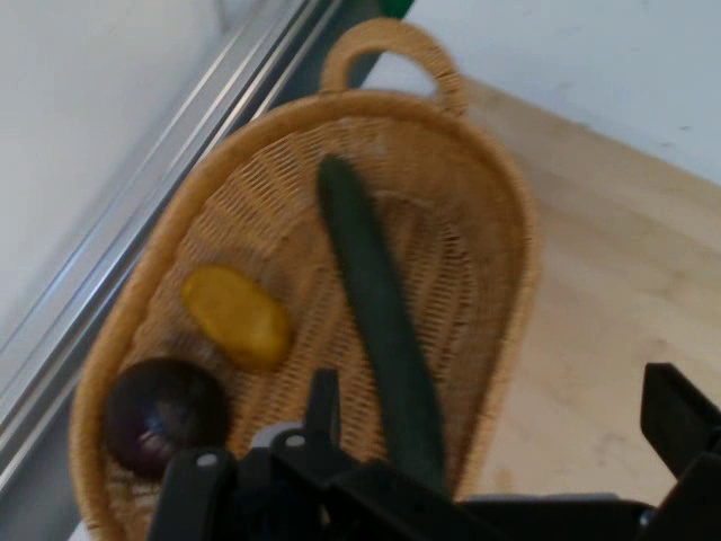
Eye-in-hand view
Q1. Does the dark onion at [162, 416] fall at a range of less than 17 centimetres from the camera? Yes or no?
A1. No.

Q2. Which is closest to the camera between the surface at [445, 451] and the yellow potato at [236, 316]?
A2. The surface at [445, 451] is closest.

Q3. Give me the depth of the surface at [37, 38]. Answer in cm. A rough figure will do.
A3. Its depth is about 50 centimetres.

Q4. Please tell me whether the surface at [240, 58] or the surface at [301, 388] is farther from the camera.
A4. The surface at [240, 58] is further.

